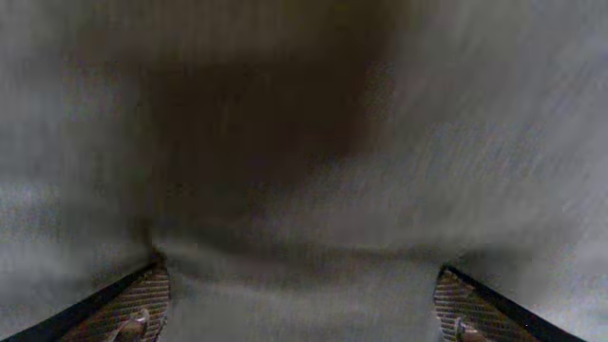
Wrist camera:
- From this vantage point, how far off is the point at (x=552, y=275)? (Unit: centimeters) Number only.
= 9.2
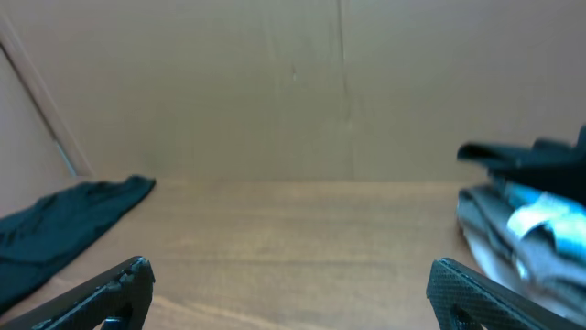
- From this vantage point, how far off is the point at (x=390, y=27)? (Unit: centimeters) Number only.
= 50.3
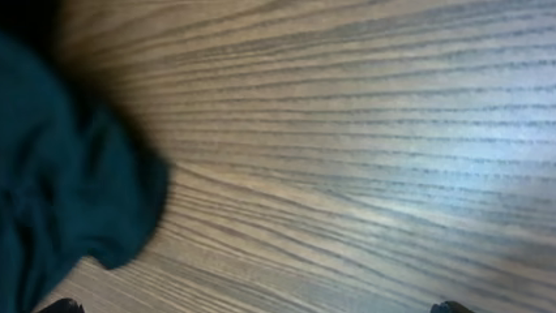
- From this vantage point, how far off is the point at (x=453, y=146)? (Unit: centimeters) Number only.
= 22.9
